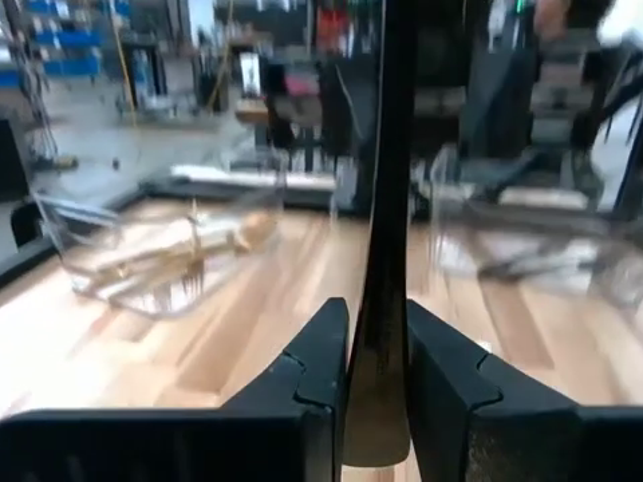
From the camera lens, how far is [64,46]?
4.807m

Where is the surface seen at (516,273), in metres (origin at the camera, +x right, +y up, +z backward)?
(0.232, -0.039, -0.506)

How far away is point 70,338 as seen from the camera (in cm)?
39.1

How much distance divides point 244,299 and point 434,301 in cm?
19.9

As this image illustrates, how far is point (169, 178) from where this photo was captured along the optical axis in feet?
2.477

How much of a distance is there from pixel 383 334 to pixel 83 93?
5899 mm

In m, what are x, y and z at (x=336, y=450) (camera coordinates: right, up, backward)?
(0.002, -0.032, -0.066)

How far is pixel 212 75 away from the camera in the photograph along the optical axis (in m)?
5.089

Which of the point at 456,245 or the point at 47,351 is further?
the point at 456,245

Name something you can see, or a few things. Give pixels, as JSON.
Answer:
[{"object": "dark utensil", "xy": [383, 201]}]

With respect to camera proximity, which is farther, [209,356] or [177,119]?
[177,119]

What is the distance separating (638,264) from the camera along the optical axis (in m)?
0.504

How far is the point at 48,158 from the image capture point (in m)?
3.813

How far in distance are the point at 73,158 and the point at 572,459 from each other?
15.300 feet

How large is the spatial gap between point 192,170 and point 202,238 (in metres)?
0.299

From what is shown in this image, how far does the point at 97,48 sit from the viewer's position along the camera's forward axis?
488.0cm

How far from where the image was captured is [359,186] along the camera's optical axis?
26.73 inches

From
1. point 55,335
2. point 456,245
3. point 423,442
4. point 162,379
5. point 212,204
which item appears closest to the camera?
point 423,442
